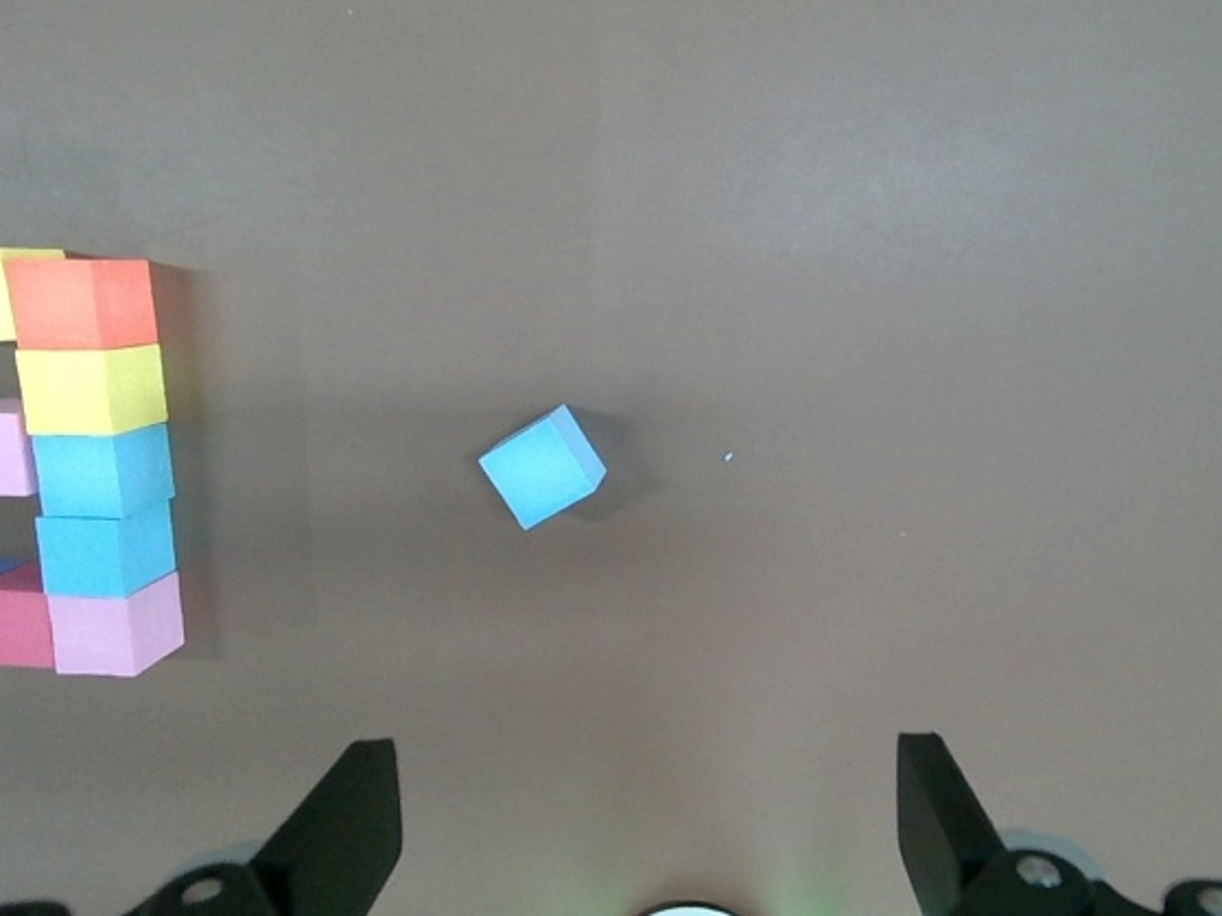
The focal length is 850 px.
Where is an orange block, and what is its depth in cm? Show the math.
Position in the image: (71, 302)
Opposite edges: (80, 259), (80, 348)
Size in the image = 348 - 259 = 89 px
Actual size ≈ 6.1 cm
Depth = focal length · actual size / size in the image = 850 · 6.1 / 89 = 58.3 cm
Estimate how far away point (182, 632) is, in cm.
68.1
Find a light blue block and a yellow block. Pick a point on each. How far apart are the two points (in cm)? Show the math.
Light blue block: pixel (110, 477), depth ≈ 59.7 cm
Yellow block: pixel (79, 394), depth ≈ 58.4 cm
Difference in the image plane ≈ 6.0 cm
Depth difference = 59.7 - 58.4 = 1.3 cm
Distance = √(difference in the image plane² + depth difference²) = √(6.0² + 1.3²) = 6.1 cm
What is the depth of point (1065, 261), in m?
0.60
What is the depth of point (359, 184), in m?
0.61
